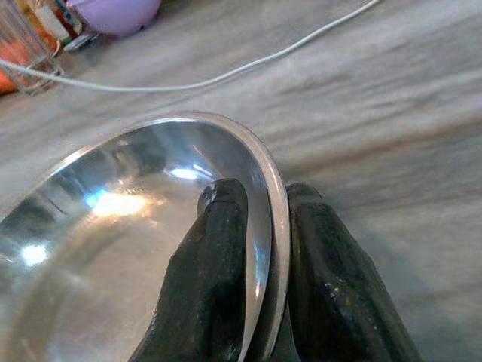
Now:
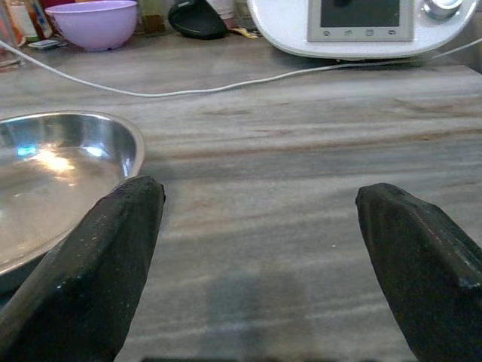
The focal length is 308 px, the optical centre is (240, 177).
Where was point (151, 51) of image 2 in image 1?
[189, 16]
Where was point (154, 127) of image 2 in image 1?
hidden
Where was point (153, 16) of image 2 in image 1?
out of view
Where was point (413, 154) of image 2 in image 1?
out of view
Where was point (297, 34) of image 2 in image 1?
out of view
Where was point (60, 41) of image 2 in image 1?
[91, 35]
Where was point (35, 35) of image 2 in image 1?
[67, 36]
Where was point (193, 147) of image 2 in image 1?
[289, 157]
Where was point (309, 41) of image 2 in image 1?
out of view
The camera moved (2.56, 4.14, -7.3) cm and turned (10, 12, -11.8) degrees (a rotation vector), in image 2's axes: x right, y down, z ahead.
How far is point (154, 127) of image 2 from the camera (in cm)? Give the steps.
Match in image 1: hidden, so can't triangulate
Estimated depth ≈ 25.8 cm
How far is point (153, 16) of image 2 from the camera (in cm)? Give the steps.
Match in image 1: out of view, so can't triangulate
Estimated depth ≈ 58.3 cm
